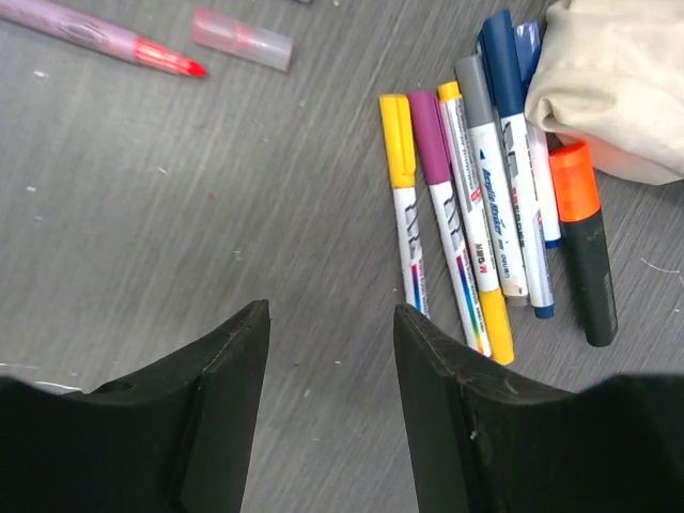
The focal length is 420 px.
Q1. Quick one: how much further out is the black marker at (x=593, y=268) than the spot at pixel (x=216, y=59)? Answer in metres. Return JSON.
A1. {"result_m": 0.034}

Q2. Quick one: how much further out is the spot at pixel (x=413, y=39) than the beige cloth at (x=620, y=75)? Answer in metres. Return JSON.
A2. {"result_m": 0.030}

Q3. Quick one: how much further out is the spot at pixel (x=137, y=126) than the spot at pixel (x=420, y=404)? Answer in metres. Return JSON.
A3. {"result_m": 0.071}

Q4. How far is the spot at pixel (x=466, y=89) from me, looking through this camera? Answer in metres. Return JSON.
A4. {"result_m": 0.188}

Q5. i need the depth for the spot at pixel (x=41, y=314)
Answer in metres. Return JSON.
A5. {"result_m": 0.177}

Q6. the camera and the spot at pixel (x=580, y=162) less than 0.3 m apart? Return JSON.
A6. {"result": true}

